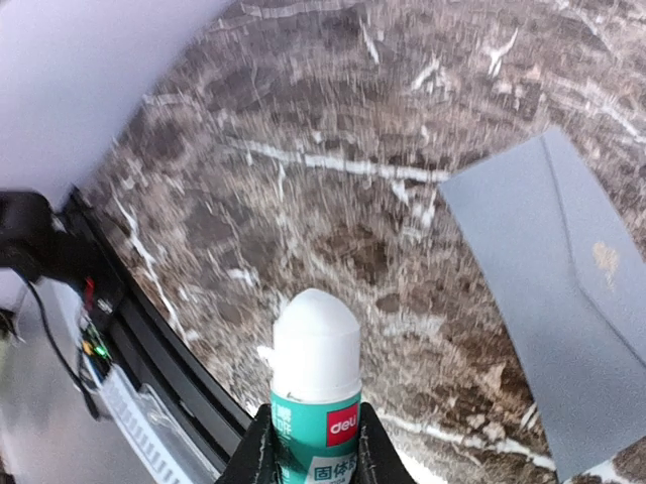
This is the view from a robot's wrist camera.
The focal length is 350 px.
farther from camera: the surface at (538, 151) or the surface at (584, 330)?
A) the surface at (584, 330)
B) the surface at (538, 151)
B) the surface at (538, 151)
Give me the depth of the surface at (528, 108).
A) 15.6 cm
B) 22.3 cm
B) 22.3 cm
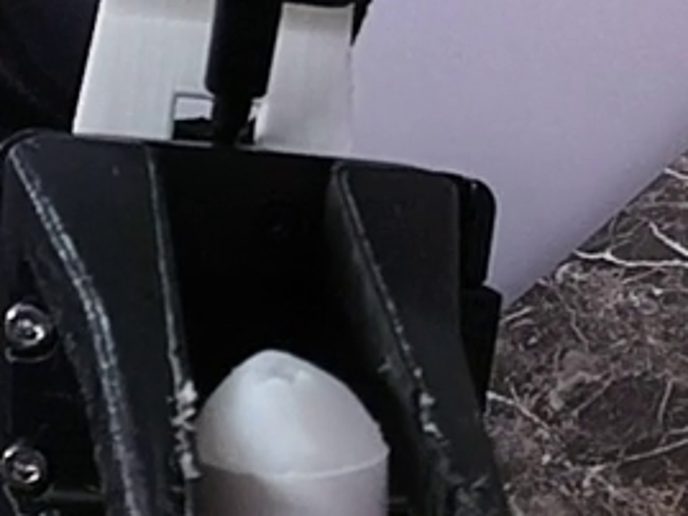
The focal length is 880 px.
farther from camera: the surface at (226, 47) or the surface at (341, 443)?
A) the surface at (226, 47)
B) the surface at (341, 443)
A) the surface at (226, 47)
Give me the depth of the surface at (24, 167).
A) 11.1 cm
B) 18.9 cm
A) 11.1 cm
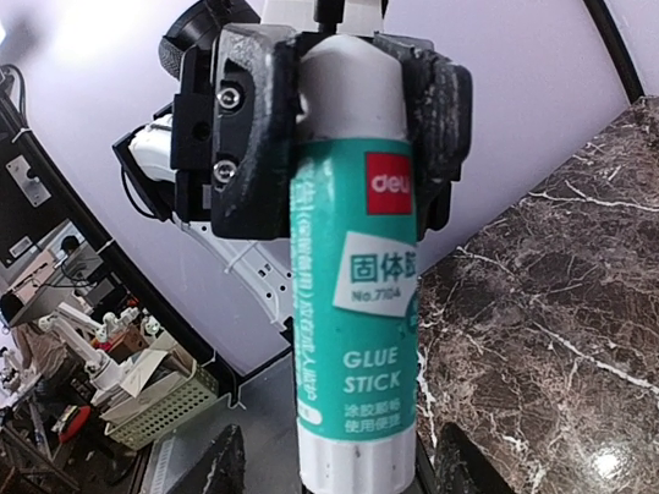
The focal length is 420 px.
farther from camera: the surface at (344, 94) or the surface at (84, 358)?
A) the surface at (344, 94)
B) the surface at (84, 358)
B) the surface at (84, 358)
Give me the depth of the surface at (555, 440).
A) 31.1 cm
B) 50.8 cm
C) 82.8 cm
A) 31.1 cm
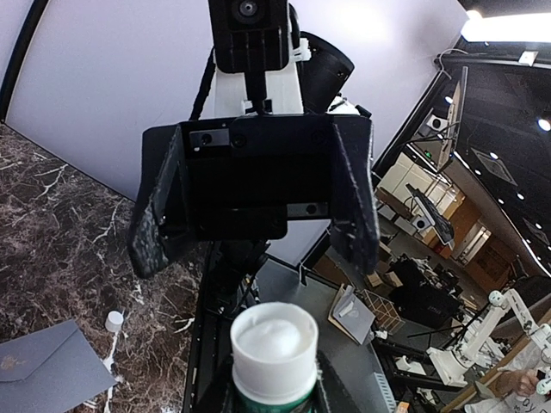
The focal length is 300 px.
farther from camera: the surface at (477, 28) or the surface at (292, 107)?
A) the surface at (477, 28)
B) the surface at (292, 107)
A) the surface at (477, 28)
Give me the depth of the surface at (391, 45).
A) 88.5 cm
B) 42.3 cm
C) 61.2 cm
C) 61.2 cm
